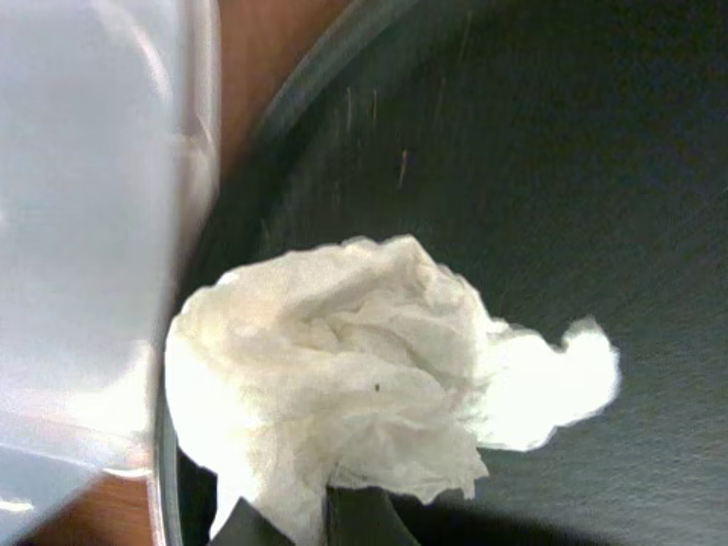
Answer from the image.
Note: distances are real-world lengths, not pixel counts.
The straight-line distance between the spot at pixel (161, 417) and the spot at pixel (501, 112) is 0.153 metres.
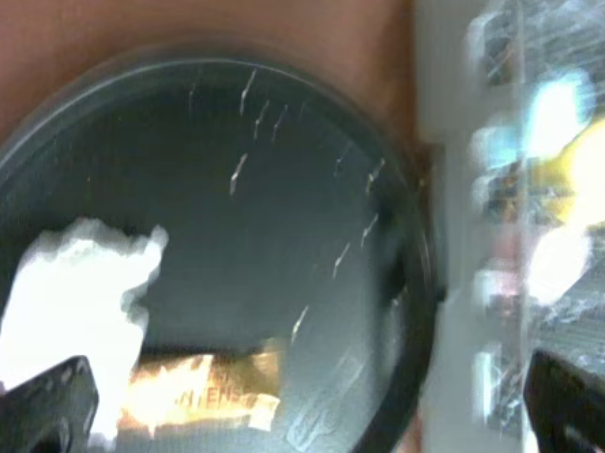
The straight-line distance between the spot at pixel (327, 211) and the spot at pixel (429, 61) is 0.182 metres.
